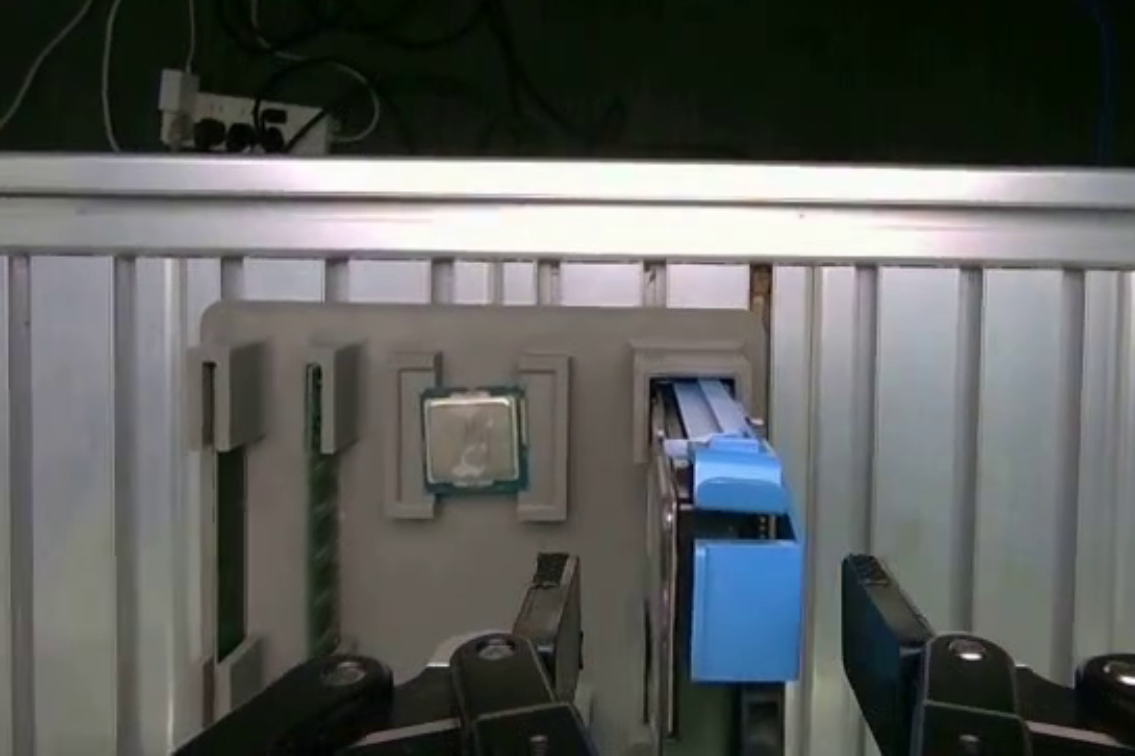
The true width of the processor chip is 35 mm.
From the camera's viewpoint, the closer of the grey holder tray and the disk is the disk.
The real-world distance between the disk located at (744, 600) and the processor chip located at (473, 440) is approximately 161 mm.
